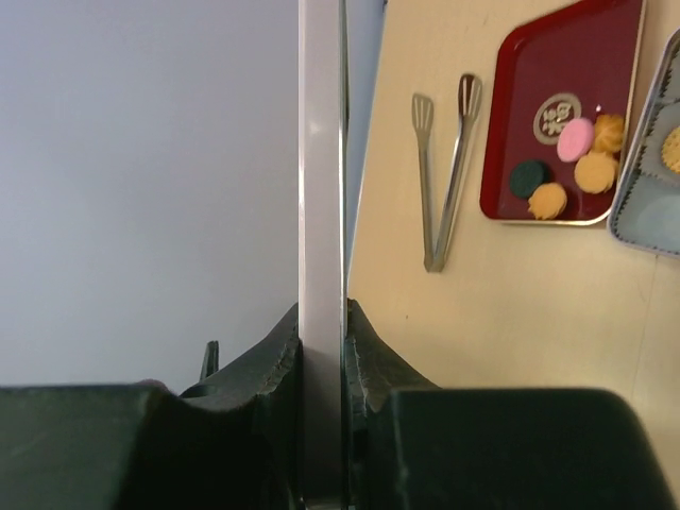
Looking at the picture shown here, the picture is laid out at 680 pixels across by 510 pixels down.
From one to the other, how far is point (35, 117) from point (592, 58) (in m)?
0.704

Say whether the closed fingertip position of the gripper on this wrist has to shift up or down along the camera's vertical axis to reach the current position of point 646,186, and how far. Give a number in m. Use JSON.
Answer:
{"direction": "up", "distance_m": 0.081}

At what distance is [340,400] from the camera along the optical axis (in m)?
0.104

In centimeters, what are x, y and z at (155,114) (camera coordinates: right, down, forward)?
(-29.2, -22.6, 65.4)

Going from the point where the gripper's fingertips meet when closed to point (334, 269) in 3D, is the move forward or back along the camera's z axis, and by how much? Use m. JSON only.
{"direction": "back", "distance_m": 0.040}

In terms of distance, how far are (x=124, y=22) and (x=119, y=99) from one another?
111 millimetres

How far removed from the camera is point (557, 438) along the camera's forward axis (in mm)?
31

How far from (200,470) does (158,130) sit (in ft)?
2.330

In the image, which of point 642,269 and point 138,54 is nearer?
point 642,269

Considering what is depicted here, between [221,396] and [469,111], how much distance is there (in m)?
0.581

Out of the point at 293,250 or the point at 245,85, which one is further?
the point at 293,250

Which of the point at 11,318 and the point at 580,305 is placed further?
the point at 11,318

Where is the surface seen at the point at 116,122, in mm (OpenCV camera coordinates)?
(-341, -204, 629)

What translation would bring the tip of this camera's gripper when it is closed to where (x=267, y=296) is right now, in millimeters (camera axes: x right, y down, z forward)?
(-136, 54, 646)

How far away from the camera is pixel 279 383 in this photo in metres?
0.078

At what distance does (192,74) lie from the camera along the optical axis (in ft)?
2.209

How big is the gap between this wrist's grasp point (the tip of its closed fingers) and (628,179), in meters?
0.337

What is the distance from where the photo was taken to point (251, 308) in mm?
782

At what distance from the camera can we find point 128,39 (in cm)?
62.1

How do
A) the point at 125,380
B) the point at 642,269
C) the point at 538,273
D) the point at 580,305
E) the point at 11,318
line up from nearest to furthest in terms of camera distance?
the point at 642,269 → the point at 580,305 → the point at 538,273 → the point at 11,318 → the point at 125,380

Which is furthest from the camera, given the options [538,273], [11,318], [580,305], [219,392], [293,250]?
[293,250]

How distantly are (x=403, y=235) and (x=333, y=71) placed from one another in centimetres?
57.1

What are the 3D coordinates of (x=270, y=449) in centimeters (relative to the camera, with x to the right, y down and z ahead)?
(-1.1, 3.0, 6.5)

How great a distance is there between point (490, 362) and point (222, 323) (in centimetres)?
46.8

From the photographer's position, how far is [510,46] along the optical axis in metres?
0.517

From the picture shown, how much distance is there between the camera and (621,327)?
393 mm

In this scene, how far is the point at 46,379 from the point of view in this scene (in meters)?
0.631
